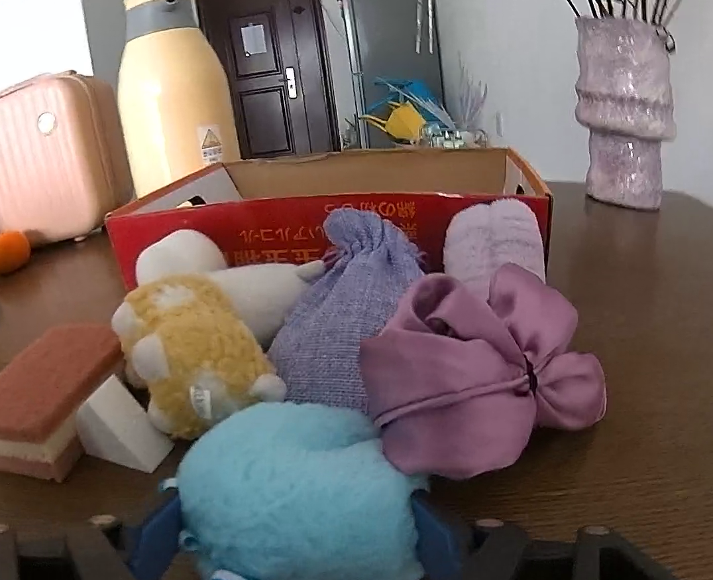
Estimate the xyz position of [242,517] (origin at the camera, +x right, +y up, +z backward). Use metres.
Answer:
(-0.029, -0.059, -0.116)

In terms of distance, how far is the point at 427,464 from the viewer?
13.6cm

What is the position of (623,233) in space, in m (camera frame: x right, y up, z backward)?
(0.276, 0.068, -0.456)

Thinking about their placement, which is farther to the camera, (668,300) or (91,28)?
(91,28)

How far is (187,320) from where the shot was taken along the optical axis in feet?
0.67

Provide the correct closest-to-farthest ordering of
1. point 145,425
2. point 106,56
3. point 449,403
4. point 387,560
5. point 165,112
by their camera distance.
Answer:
1. point 387,560
2. point 449,403
3. point 145,425
4. point 165,112
5. point 106,56

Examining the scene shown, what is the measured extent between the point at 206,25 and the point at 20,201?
4.51m

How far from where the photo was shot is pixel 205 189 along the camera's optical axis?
50.2cm

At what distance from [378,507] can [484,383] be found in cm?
5.2

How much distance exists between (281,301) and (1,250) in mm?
485

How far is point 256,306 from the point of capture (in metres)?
0.25

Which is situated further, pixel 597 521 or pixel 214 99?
pixel 214 99

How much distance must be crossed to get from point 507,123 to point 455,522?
1.85 metres

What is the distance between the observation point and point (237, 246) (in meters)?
0.34

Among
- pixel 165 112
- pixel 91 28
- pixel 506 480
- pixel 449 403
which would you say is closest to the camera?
pixel 449 403

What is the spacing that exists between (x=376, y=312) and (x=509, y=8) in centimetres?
169.1

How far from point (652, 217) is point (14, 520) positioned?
658 mm

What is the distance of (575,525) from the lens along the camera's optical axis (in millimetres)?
151

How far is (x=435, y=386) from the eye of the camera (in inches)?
5.69

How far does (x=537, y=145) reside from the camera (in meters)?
1.46

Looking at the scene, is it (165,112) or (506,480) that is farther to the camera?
(165,112)

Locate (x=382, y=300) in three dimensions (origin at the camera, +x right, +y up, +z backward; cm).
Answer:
(1.2, -0.5, -22.2)

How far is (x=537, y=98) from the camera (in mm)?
1408
